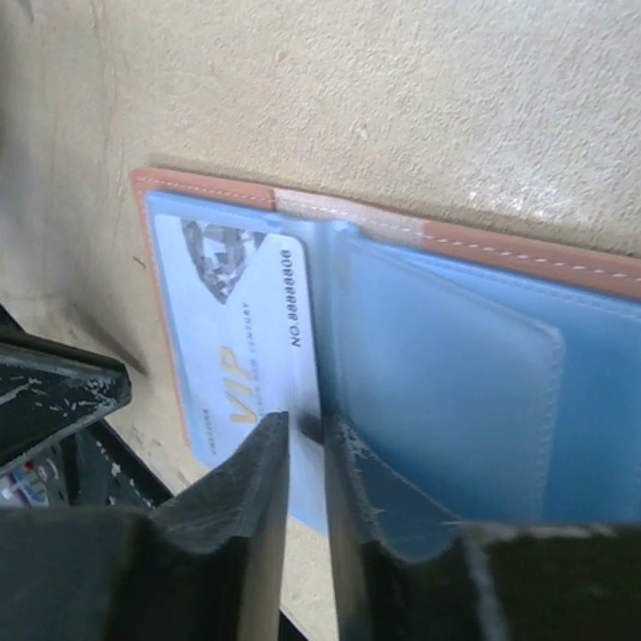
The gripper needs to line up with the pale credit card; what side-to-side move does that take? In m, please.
Left by 0.019 m.
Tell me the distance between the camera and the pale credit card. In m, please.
0.153 m.
